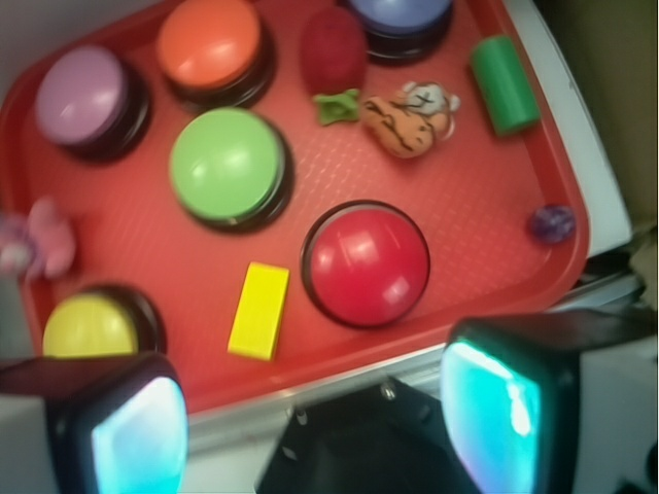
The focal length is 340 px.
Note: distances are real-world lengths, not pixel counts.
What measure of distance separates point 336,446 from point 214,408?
0.089 metres

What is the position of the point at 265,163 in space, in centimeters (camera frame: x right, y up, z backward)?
(-3.1, 5.7, -21.8)

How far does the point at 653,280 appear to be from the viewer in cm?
22.0

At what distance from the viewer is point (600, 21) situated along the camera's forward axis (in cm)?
21.0

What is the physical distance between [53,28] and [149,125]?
135mm

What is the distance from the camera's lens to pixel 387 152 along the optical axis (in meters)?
0.243

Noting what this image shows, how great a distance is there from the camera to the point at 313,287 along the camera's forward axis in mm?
221

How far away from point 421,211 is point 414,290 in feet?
0.198

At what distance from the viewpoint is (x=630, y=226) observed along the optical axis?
0.763 feet

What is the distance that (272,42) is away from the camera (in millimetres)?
242

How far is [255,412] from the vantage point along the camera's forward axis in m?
0.243

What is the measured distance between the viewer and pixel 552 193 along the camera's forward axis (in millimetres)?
230

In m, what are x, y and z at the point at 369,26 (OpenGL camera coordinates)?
(0.038, 0.153, -0.223)

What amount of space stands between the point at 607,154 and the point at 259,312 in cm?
28.4

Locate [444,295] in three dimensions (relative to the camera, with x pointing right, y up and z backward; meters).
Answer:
(0.092, -0.031, -0.237)

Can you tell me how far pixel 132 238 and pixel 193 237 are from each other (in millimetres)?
49

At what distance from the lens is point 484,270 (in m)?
0.236

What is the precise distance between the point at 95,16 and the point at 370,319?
32.4 centimetres
